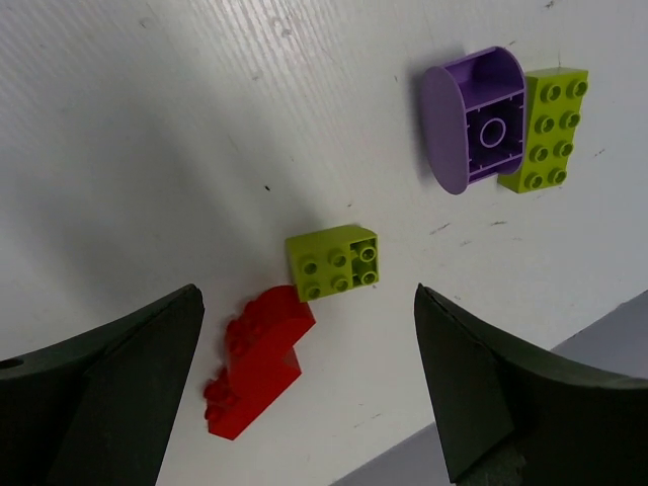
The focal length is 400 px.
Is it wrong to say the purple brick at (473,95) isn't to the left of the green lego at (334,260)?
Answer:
no
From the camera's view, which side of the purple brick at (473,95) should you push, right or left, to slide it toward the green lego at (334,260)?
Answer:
right
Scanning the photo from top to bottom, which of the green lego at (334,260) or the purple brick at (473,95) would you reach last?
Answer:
the green lego
